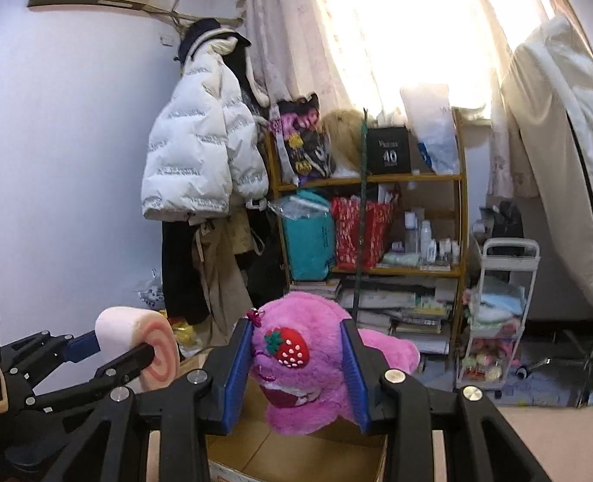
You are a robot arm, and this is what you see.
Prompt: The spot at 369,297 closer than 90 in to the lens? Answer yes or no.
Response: Yes.

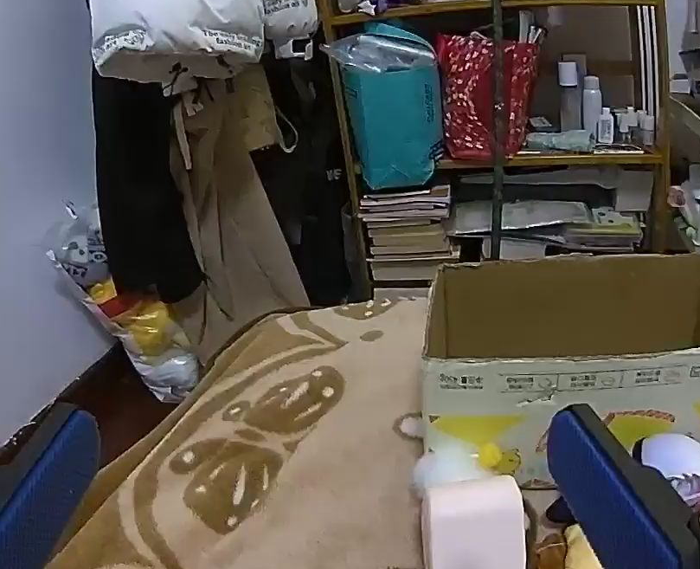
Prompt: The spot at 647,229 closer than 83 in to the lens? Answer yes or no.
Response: Yes.

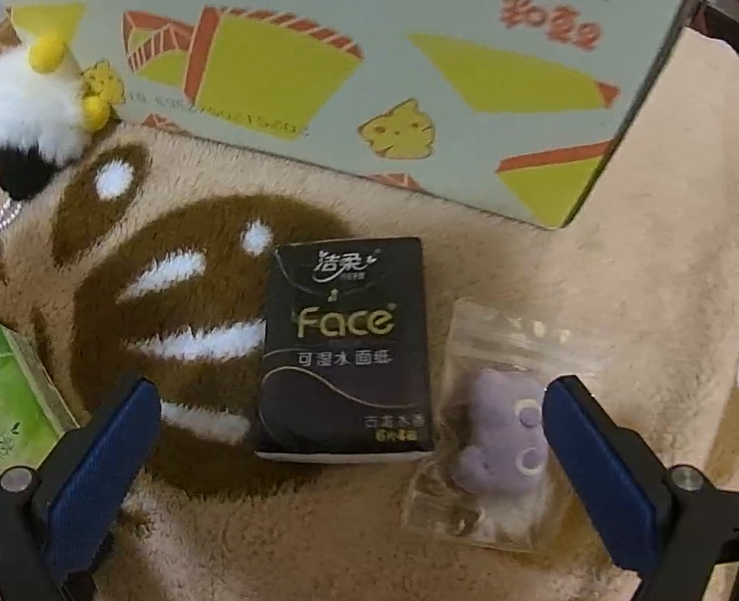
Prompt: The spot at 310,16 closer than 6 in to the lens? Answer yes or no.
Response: Yes.

